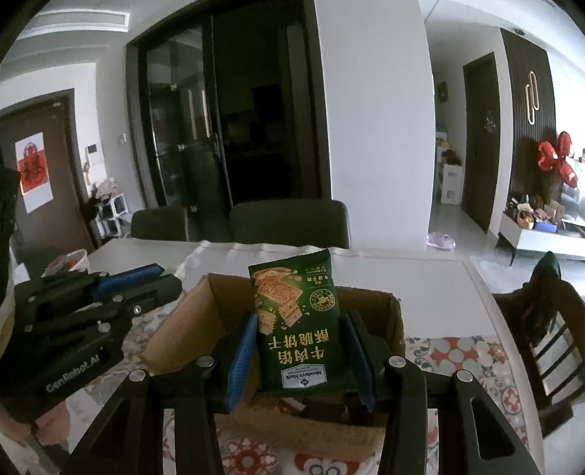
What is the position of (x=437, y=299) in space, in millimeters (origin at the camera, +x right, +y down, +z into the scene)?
(288, 119, 397)

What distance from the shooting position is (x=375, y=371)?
67 millimetres

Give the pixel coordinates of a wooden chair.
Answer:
(548, 334)

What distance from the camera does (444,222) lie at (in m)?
2.43

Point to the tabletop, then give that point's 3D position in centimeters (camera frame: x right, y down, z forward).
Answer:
(432, 279), at (30.9, 8.9, 45.5)

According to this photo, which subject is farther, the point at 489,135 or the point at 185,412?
the point at 489,135

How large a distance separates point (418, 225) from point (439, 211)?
188.5 cm

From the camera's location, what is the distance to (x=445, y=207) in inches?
112.09

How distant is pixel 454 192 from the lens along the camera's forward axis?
276.9 centimetres

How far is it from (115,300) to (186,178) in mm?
1830

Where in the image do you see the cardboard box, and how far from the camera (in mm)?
(181,334), 234 mm

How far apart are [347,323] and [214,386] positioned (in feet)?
0.21

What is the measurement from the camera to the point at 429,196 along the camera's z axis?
1.19 meters

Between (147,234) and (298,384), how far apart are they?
3.231ft

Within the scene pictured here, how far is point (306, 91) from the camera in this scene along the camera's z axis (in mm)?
1224

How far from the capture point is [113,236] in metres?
1.78

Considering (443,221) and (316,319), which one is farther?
(443,221)

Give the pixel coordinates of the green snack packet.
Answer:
[297,326]

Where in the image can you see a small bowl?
[71,260]

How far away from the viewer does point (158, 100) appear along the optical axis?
1.44 m

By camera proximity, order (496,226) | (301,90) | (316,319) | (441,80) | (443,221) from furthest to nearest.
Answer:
(441,80)
(443,221)
(496,226)
(301,90)
(316,319)

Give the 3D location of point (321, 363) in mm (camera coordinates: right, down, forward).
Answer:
(13, 57, 96)
